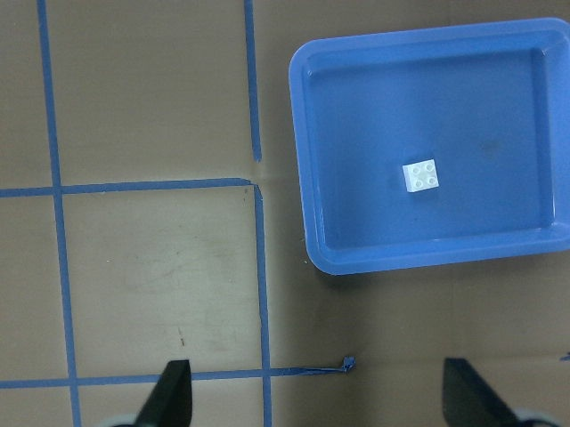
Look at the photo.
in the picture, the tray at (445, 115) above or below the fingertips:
above
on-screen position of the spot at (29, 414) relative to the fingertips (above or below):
below
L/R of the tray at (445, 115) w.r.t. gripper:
right
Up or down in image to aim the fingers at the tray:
up
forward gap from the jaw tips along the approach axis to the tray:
35.6 cm
